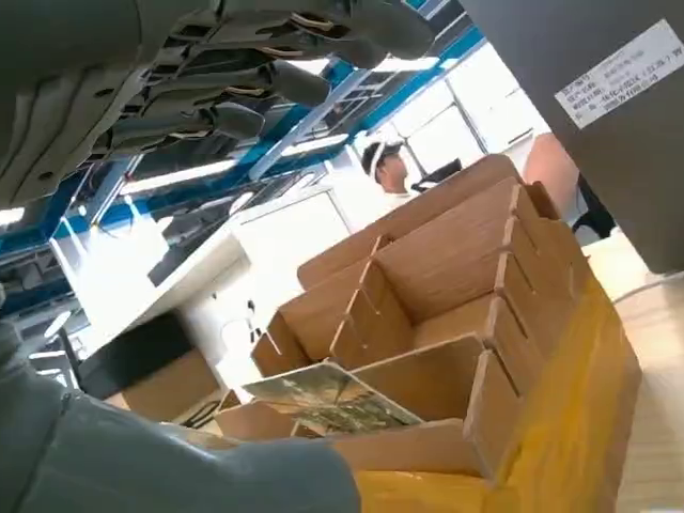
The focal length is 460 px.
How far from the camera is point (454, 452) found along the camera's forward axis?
139 millimetres

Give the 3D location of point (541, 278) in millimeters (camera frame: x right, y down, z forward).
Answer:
(85, 9, 199)

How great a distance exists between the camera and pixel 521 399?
15.7 cm

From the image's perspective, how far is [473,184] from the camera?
0.848 ft

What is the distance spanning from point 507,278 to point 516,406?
0.159ft

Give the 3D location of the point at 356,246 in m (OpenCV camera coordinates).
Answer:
(0.010, -0.007, 0.323)

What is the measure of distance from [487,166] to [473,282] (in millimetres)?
66

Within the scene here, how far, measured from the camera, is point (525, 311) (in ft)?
0.590

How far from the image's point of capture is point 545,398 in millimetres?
168

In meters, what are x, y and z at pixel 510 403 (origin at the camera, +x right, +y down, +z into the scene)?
(0.055, 0.048, 0.152)

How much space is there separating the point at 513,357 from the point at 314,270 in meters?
0.205

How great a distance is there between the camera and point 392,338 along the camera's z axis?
279 millimetres

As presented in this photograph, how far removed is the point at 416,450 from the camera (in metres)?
0.151

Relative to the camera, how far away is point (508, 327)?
0.167 metres

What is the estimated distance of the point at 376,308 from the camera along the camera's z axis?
0.912 ft
